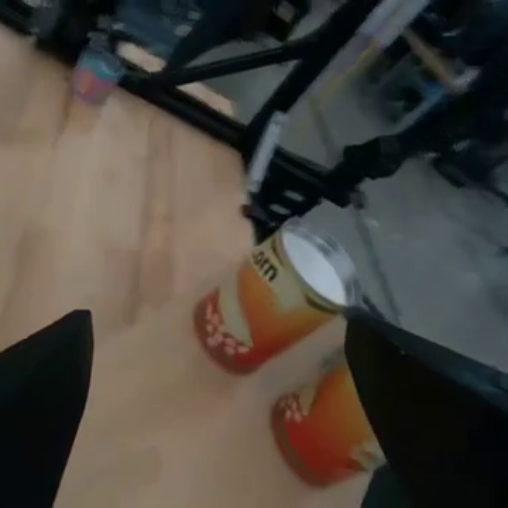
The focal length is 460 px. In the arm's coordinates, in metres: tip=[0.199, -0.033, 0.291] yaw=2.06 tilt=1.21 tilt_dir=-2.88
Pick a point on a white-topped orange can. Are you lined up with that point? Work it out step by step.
White-topped orange can: at (277, 304)
Spot straight below the gripper: below the image
Gap right in the image: about 0.107 m
Gap up in the image: about 0.121 m
Image right, in the arm's axes = (cos(yaw), sin(yaw)) = (cos(2.06), sin(2.06)) = (-0.470, 0.883)
Image up, in the arm's axes = (-sin(yaw), cos(yaw)) = (-0.883, -0.470)
Move = gap right * image right + gap up * image up = 0.107 * (-0.470, 0.883) + 0.121 * (-0.883, -0.470) = (-0.157, 0.038) m
New position = tip + move = (0.199, -0.033) + (-0.157, 0.038) = (0.042, 0.005) m
Distance to move = sqrt((-0.157)^2 + 0.038^2) = 0.162 m
Lined up (within 0.02 m)? 0.162 >= 0.02, so no
